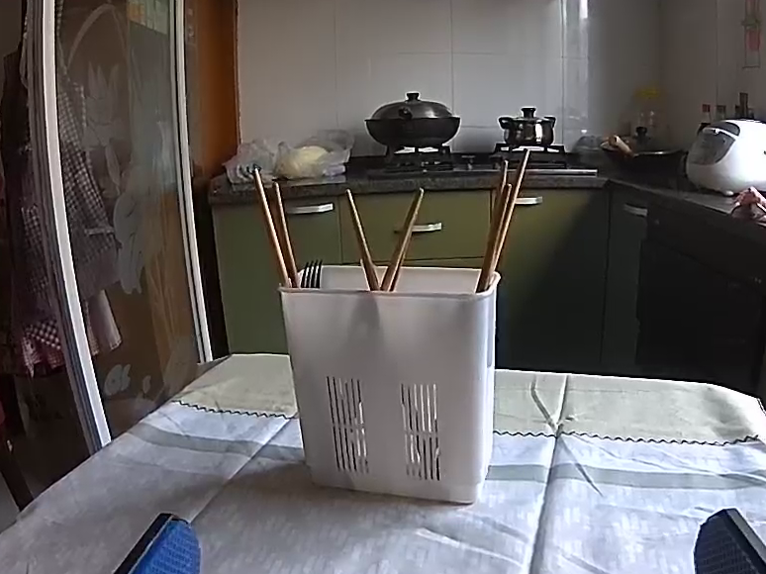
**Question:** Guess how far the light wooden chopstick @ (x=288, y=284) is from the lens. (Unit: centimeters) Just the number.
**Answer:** 39.9

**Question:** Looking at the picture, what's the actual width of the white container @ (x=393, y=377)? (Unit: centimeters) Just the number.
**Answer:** 13.8

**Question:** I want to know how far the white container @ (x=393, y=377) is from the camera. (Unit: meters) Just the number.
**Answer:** 0.401

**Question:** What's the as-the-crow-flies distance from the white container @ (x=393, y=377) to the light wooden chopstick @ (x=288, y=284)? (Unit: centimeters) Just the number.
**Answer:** 9.4

